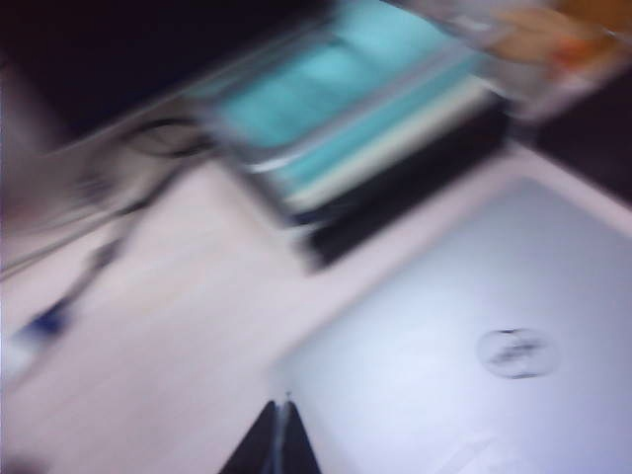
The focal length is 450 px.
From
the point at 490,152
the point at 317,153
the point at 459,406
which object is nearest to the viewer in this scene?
the point at 459,406

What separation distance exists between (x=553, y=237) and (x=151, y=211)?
417mm

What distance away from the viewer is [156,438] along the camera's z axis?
36.5 centimetres

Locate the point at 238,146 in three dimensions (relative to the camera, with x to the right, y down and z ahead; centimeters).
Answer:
(-7.8, -8.3, 40.8)

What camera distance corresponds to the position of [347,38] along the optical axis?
482 mm

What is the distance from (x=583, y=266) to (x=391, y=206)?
17.4 cm

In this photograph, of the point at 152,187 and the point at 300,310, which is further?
the point at 152,187

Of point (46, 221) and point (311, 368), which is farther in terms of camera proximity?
point (46, 221)

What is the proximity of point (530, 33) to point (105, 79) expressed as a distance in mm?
421

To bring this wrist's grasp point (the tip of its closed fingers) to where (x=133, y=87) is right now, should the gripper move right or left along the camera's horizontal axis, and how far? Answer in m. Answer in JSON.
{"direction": "left", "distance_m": 0.126}

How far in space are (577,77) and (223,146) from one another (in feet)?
1.38

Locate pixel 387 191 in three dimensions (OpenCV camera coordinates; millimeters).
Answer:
(62, -46, 439)

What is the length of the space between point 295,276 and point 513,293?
0.20 metres

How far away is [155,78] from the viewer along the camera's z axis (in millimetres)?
327

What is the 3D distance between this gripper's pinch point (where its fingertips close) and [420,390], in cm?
27.3

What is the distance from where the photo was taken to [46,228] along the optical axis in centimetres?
51.9

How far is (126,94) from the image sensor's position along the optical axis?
1.053 ft

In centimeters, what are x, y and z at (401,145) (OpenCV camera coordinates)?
(7.6, -9.2, 44.4)

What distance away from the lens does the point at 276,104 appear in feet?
1.44

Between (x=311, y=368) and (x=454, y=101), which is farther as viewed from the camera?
(x=454, y=101)

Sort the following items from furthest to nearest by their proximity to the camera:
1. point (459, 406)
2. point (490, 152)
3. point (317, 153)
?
point (490, 152) > point (317, 153) > point (459, 406)

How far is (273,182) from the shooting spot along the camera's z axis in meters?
0.40

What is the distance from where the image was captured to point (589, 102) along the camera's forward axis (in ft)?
1.67

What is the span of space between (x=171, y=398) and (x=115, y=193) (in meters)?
0.27

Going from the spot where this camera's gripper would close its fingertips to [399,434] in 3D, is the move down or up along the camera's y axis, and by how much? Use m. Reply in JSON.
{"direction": "down", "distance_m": 0.105}

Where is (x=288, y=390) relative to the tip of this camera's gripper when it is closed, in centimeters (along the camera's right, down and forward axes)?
(-2.0, 8.6, 27.1)

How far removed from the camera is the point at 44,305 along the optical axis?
459 millimetres
